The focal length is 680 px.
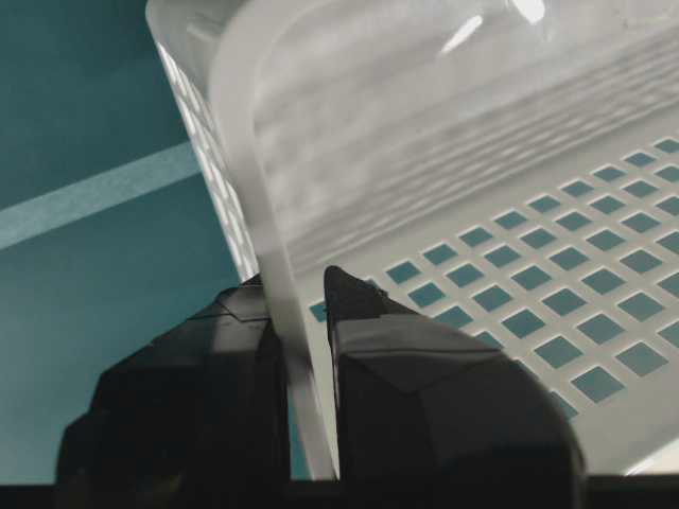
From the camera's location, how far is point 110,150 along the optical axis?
223mm

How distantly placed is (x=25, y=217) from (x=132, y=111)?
0.049 meters

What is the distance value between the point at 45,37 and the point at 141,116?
0.037 metres

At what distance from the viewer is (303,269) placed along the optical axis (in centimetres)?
25.7

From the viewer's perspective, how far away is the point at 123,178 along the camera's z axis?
0.229 meters

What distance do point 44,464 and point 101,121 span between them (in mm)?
145

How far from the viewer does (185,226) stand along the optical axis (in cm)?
24.7

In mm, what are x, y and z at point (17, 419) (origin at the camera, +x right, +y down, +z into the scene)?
(-117, 64, 254)

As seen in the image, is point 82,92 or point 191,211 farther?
point 191,211

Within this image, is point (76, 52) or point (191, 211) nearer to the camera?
point (76, 52)

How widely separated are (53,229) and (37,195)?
0.043 ft

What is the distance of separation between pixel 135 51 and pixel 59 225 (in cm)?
6.3

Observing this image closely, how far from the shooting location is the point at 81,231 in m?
0.230

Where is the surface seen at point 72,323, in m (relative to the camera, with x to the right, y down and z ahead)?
(-0.092, 0.026, 0.244)

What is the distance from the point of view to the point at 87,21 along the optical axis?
0.204 m

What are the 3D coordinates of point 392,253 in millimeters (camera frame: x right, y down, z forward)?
(25, 1, 258)

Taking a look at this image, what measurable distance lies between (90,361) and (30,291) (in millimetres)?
39

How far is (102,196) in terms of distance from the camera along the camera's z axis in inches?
8.99

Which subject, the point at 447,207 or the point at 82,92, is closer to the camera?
the point at 82,92

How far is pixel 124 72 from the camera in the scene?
21.5cm

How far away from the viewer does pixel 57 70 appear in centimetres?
20.6
